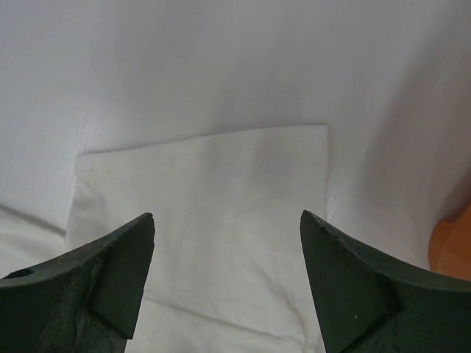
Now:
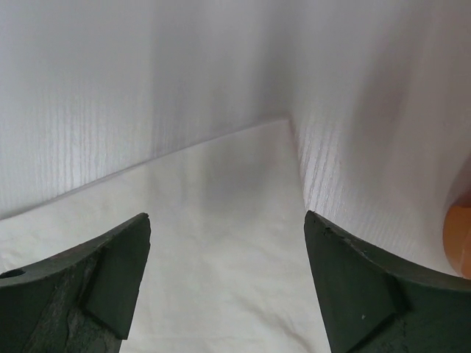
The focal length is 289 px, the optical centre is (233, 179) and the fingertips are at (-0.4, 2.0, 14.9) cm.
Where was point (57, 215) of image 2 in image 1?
[132, 160]
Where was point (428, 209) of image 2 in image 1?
[421, 221]
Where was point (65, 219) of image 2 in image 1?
[138, 165]
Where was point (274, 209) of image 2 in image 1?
[301, 194]
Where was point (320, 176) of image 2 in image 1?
[342, 176]
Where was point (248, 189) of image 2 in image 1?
[285, 173]
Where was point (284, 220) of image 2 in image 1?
[307, 205]
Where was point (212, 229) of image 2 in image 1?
[248, 199]
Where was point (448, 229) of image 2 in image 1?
[434, 238]
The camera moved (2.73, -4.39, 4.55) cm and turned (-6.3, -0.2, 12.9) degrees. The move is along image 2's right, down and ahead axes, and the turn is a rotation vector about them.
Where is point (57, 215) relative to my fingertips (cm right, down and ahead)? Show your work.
In image 1: (132, 160)
Lens distortion: small
Without the rotation = (132, 160) rotated by (6.3, 0.2, -12.9) degrees = (127, 151)
Parallax in x = 127 − 57 = 70 px
Pixels from centre = 127 − 233 = -106 px
Depth = (focal length × move right − pixels from centre × move ahead) / parallax = (289 × 2.73 − (-106) × 4.55) / 70 = (788.97 − (-482.3)) / 70 = 1271.27 / 70 = 18.2 cm
Right of the camera = (x − centre x) × depth / focal length = (57 − 233) × 18.2 / 289 = -11.1 cm
Down from the camera = (y − centre y) × depth / focal length = (215 − 179) × 18.2 / 289 = 2.3 cm
Offset = (right, down, depth) − fingertips = (-11.1, 2.3, 18.2) − (-0.4, 2.0, 14.9) = (-10.7, 0.3, 3.3) cm
Between the fingers? no
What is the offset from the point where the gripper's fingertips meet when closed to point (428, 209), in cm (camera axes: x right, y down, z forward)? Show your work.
In image 1: (421, 221)
Lens distortion: small
Without the rotation = (421, 221) rotated by (6.3, 0.2, -12.9) degrees = (423, 146)
Parallax in y = 146 − 209 = -63 px
Pixels from centre = 146 − 179 = -33 px
Depth = (focal length × move down − pixels from centre × move ahead) / parallax = (289 × (-4.39) − (-33) × 4.55) / (-63) = (-1268.71 − (-150.15)) / (-63) = -1118.56 / (-63) = 17.8 cm
Right of the camera ≈ 12.2 cm
Down from the camera ≈ 1.9 cm
Offset = (right, down, depth) − fingertips = (12.2, 1.9, 17.8) − (-0.4, 2.0, 14.9) = (12.6, -0.1, 2.9) cm
Between the fingers? no
